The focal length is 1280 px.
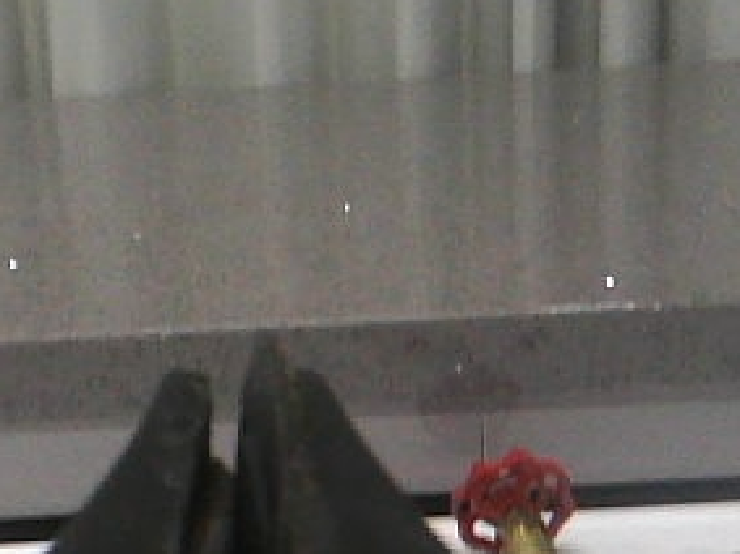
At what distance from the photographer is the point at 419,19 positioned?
1210mm

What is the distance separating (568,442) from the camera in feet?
1.99

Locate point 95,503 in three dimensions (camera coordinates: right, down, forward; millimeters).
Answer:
(-21, 17, 98)

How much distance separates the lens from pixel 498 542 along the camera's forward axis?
0.56 meters

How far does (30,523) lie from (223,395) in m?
0.11

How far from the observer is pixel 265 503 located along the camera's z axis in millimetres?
107

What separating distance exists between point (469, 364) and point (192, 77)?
74.0 cm

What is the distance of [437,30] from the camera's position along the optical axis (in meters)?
1.22

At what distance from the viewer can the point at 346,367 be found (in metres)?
0.58

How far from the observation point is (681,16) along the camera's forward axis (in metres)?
1.27

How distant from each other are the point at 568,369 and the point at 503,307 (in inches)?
1.57

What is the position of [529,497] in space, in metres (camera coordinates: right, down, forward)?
(0.065, 0.091, 0.552)

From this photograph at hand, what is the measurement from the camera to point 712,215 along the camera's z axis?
2.372 ft

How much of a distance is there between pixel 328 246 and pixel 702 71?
2.018 ft

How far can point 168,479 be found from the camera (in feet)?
0.33

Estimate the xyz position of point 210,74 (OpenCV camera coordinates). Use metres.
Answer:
(-0.157, -0.200, 1.247)
